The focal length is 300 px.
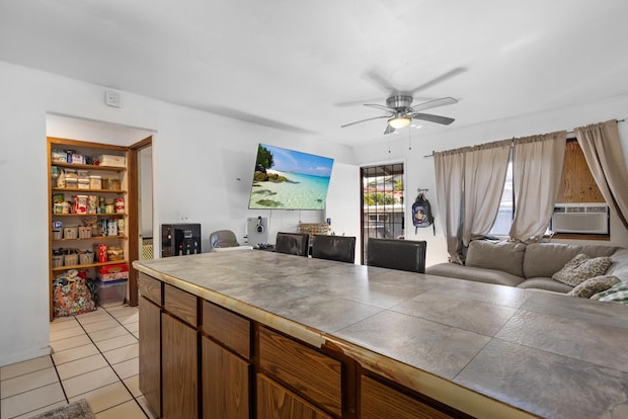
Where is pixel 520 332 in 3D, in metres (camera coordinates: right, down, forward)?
(0.56, 0.34, 0.84)

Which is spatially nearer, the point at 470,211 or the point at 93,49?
the point at 93,49

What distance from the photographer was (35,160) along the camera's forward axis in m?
2.57

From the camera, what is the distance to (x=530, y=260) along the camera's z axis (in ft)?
12.0

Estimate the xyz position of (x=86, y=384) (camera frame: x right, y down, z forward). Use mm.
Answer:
(-1637, 1257, 2178)

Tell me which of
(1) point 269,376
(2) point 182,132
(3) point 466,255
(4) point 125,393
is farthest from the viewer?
(3) point 466,255

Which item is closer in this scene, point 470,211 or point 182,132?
point 182,132

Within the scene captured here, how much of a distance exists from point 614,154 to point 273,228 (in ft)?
13.7

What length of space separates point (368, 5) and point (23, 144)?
2.93 meters

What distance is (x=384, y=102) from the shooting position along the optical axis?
3.45 meters

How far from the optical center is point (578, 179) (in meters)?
3.86

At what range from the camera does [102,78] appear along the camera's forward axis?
274 centimetres

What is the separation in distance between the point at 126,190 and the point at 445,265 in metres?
4.34

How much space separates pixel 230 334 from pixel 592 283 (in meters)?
2.29

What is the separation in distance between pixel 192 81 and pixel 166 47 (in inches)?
23.8

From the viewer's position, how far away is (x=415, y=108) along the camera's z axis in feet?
10.7

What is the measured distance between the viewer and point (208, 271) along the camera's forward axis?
1716 mm

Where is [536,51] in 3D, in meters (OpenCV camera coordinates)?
(1.74, -1.24, 2.38)

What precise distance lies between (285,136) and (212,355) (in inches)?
150

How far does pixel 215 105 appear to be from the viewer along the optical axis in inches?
138

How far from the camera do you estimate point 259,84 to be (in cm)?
295

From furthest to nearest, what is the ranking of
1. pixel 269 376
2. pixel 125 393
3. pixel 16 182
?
pixel 16 182 > pixel 125 393 > pixel 269 376

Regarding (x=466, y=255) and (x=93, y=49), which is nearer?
(x=93, y=49)
